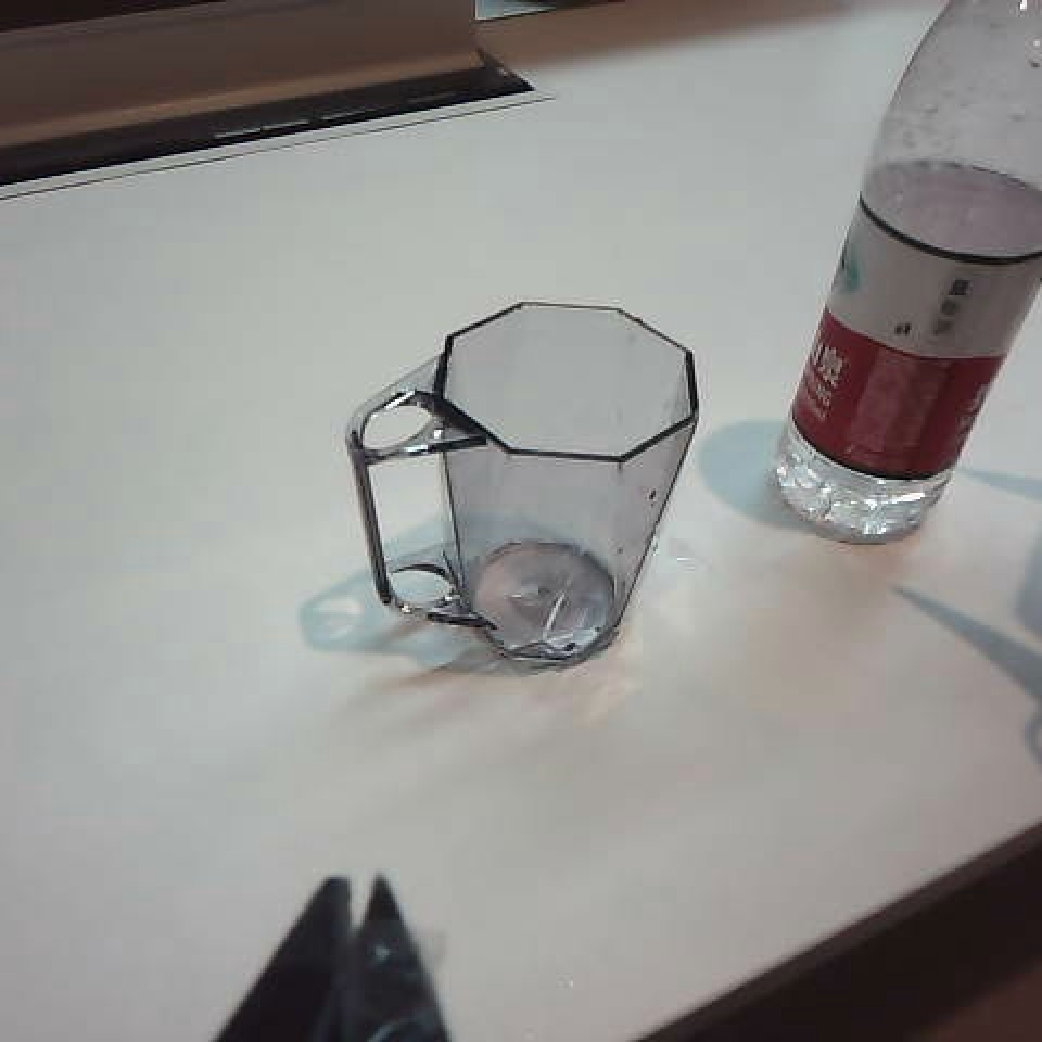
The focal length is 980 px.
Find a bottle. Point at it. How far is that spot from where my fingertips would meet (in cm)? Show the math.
Where the fingertips would meet: at (356, 918), depth ~ 9.5 cm
Bottle: at (1001, 109), depth ~ 28.0 cm
Ahead = object depth - fingertip depth = 28.0 - 9.5 = 18.5 cm
Right of the fingertips ~ 16.5 cm
Down from the fingertips ~ -15.5 cm
Straight-line distance = sqrt(ahead**2 + right**2 + down**2) = sqrt(18.5**2 + 16.5**2 + (-15.5)**2) = 29.2 cm
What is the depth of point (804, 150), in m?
0.634
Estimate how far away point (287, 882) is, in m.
0.289
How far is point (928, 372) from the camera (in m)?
0.330
